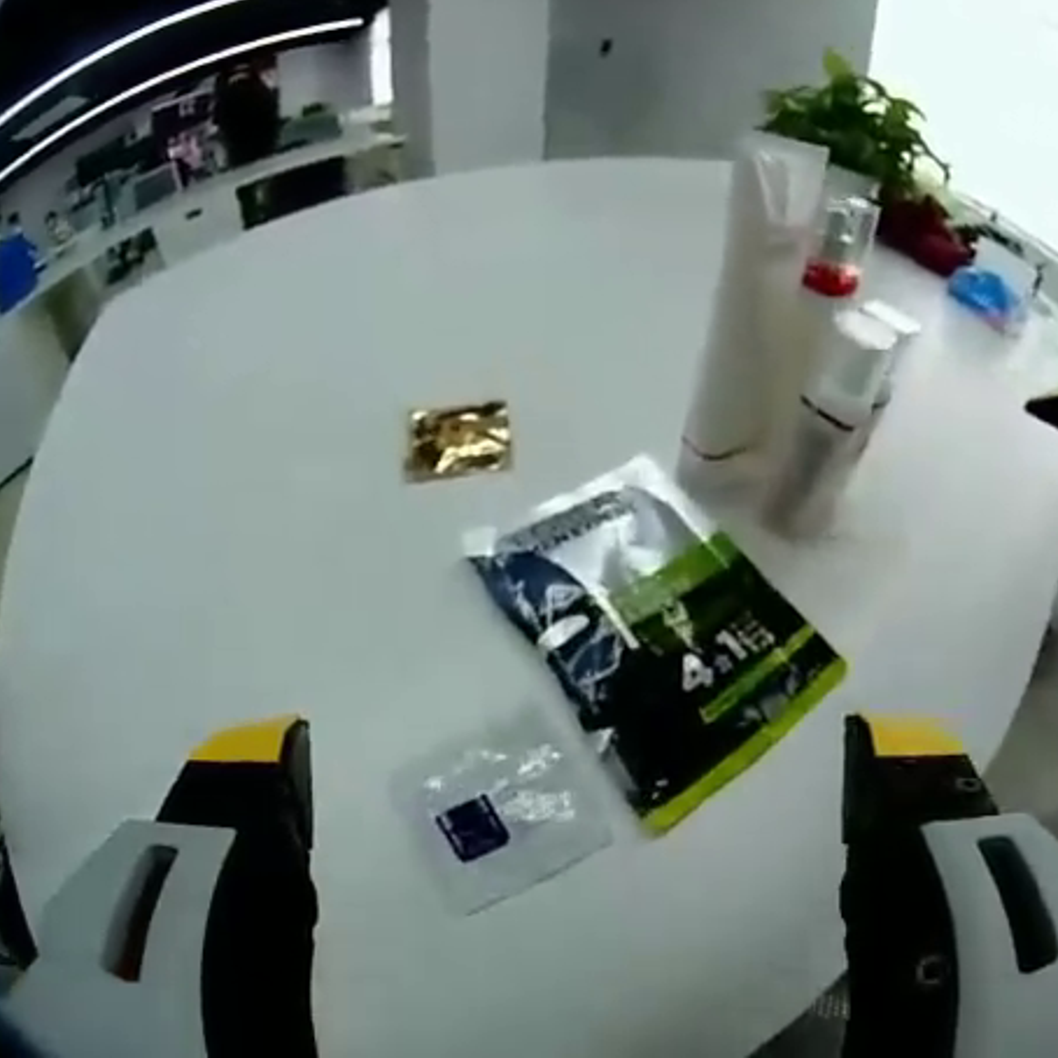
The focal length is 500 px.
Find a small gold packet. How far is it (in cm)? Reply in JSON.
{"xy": [455, 441], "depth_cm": 28.6}
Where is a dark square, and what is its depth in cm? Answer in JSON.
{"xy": [471, 826], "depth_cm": 15.5}
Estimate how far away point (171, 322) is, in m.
0.44
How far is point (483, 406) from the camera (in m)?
0.31
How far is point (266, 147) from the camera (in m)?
2.08
